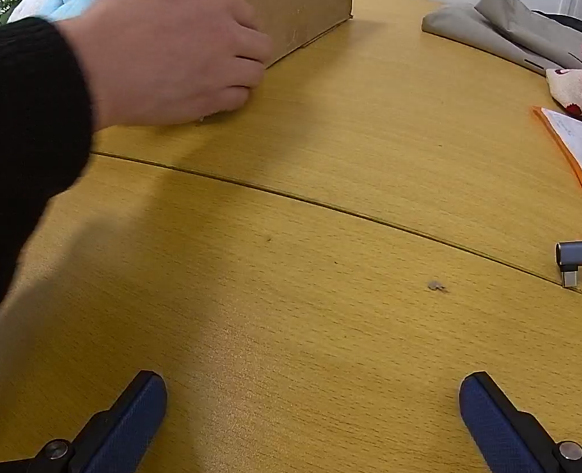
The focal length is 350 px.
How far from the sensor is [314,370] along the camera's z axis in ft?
0.378

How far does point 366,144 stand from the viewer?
0.663 feet

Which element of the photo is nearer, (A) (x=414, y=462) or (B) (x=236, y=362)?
(A) (x=414, y=462)

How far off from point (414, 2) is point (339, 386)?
2.397ft

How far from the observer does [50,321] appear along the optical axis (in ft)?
0.442

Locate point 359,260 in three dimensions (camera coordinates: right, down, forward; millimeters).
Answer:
(29, 10, 145)

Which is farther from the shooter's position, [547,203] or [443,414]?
[547,203]

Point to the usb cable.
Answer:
(581, 259)

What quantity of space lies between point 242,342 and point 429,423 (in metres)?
0.074

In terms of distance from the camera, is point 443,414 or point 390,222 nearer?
point 443,414

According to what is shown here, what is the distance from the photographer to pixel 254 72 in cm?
20.2

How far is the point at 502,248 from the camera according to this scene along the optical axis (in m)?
0.144

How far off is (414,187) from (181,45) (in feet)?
0.462

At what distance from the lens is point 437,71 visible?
287 millimetres

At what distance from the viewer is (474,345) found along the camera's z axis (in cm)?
11.5

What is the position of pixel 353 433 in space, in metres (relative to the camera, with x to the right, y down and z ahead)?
(0.020, 0.064, 0.099)

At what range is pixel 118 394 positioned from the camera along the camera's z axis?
0.112m

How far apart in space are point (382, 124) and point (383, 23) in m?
0.306
